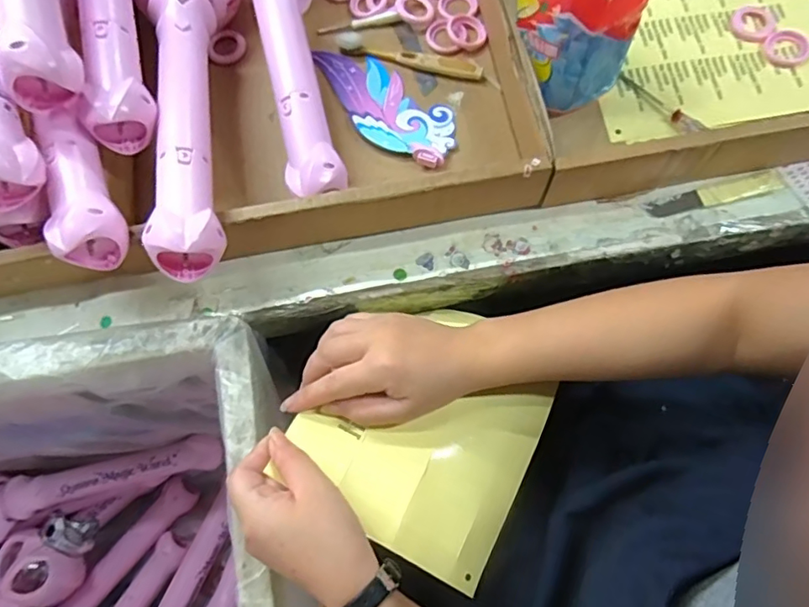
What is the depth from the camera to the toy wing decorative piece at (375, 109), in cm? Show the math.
Opposite edges: (312, 52), (456, 147)
True size parallel to the image plane: about 15.4 cm
Size in the image = sqrt((456 - 312)^2 + (147 - 52)^2) = 173 px
Focal length: about 540 px
Distance = focal length * true size / size in the image = 540 * 15.4 / 173 = 48.1 cm
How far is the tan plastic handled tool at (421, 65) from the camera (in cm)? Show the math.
Opposite edges: (341, 52), (484, 72)
True size parallel to the image plane: about 13.1 cm
Size in the image = sqrt((484 - 341)^2 + (72 - 52)^2) = 144 px
Distance = focal length * true size / size in the image = 540 * 13.1 / 144 = 49.1 cm
